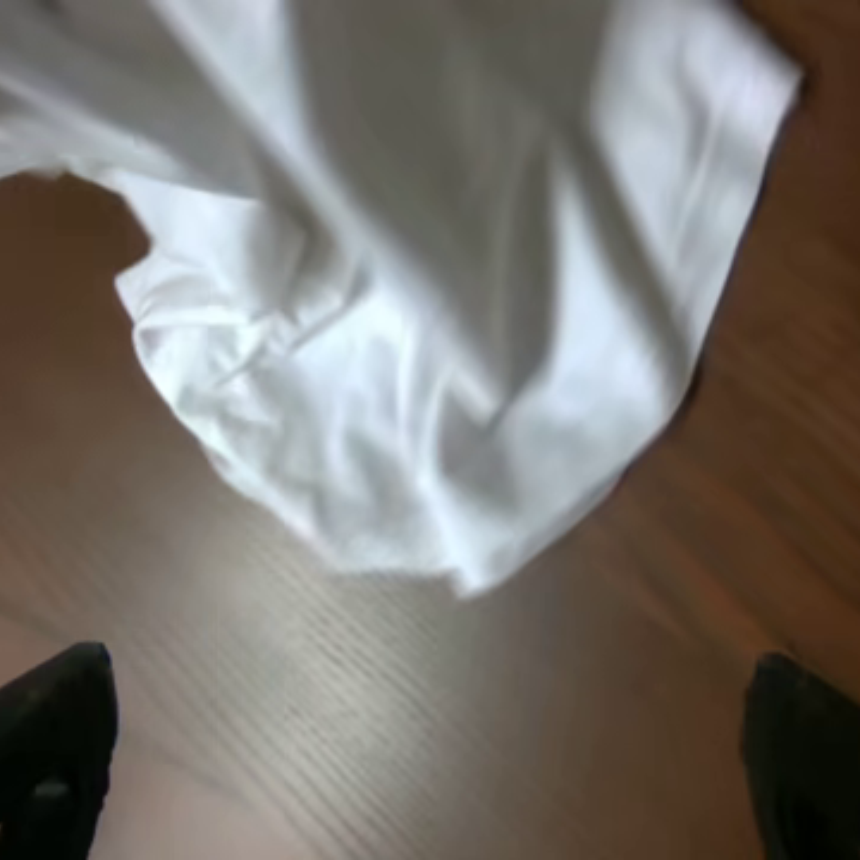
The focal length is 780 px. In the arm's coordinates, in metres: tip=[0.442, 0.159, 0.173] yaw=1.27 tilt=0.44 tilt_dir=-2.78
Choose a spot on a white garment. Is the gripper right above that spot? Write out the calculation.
White garment: pixel (433, 180)
Spot straight below the gripper: (579, 487)
Gap right in the image ≈ -0.053 m
Gap up in the image ≈ 0.107 m
Image right, in the arm's axes = (cos(yaw), sin(yaw)) = (cos(1.27), sin(1.27)) = (0.296, 0.955)
Image up, in the arm's axes = (-sin(yaw), cos(yaw)) = (-0.955, 0.296)
Move = gap right × image right + gap up × image up = -0.053 × (0.296, 0.955) + 0.107 × (-0.955, 0.296) = (-0.118, -0.019) m
New position = tip + move = (0.442, 0.159) + (-0.118, -0.019) = (0.324, 0.140) m
Distance to move = √((-0.118)² + (-0.019)²) = 0.120 m
Lined up (within 0.02 m)? 0.120 ≥ 0.02, so no
